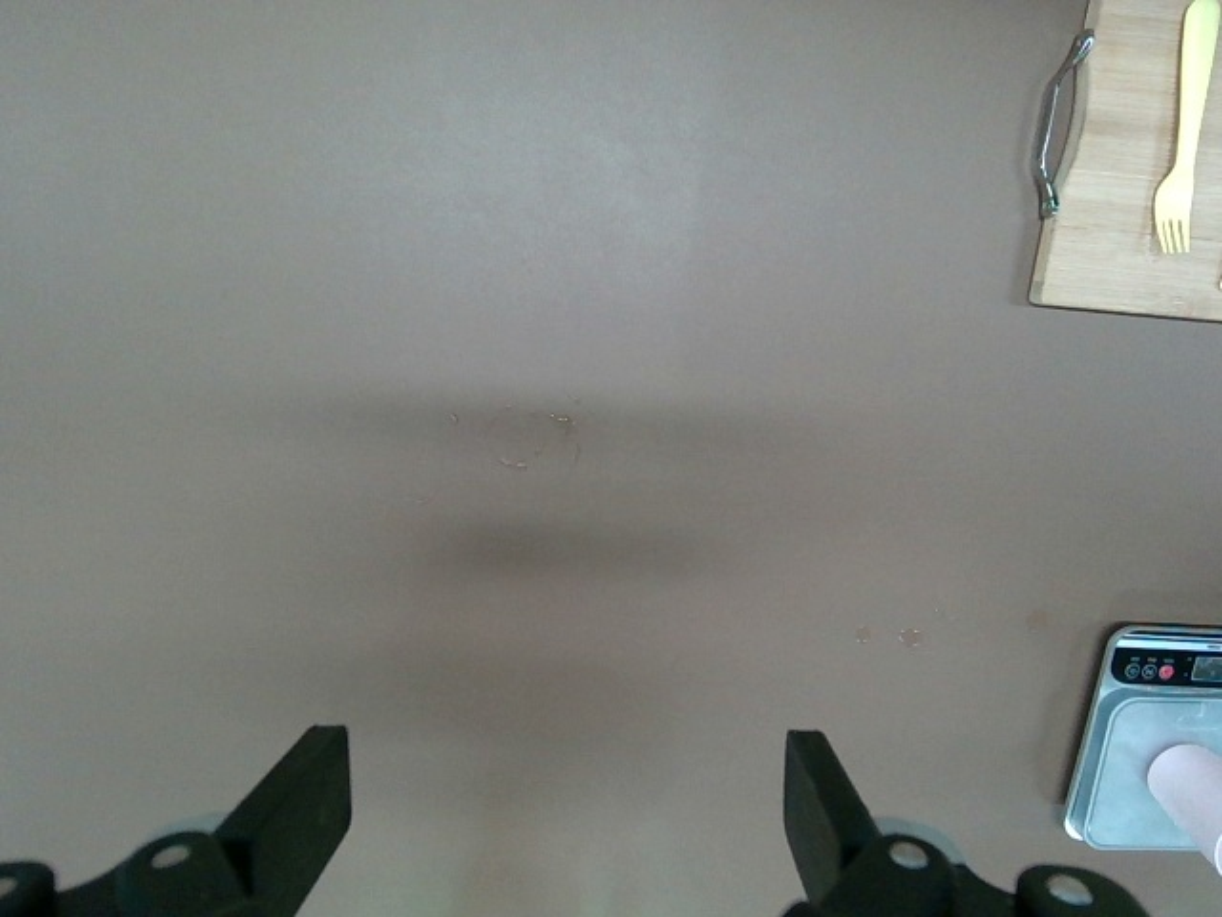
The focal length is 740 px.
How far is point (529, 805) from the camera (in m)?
0.620
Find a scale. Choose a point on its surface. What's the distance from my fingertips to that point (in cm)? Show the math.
Where the fingertips would meet: pixel (570, 746), depth ≈ 16.4 cm
Scale: pixel (1156, 702), depth ≈ 59.9 cm
Forward = object depth - fingertip depth = 59.9 - 16.4 = 43.5 cm
Right of the fingertips ≈ 45.1 cm
Down from the fingertips ≈ 13.0 cm
Total distance = sqrt(forward^2 + right^2 + down^2) = sqrt(43.5^2 + 45.1^2 + 13.0^2) = 64.0 cm
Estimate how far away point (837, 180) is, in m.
0.508
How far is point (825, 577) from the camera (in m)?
0.583
